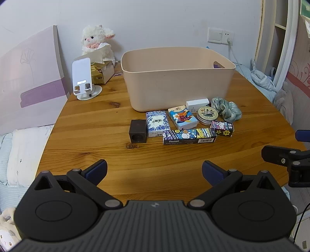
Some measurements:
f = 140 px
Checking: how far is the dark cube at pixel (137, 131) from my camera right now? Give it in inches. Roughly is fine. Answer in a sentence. In this image, the depth of the dark cube at pixel (137, 131) is roughly 11 in.
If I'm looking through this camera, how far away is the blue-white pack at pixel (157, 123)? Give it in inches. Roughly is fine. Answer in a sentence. The blue-white pack at pixel (157, 123) is at a depth of 12 in.
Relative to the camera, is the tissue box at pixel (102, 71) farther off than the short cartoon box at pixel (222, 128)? yes
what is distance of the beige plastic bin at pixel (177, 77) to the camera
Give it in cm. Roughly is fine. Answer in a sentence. The estimated depth of the beige plastic bin at pixel (177, 77) from the camera is 30 cm.
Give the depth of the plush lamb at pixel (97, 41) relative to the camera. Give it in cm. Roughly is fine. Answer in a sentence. The distance between the lens and the plush lamb at pixel (97, 41) is 50 cm.
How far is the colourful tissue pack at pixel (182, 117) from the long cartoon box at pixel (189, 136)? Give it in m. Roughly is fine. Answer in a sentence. Measured in 3D, the distance from the colourful tissue pack at pixel (182, 117) to the long cartoon box at pixel (189, 136) is 0.06 m.
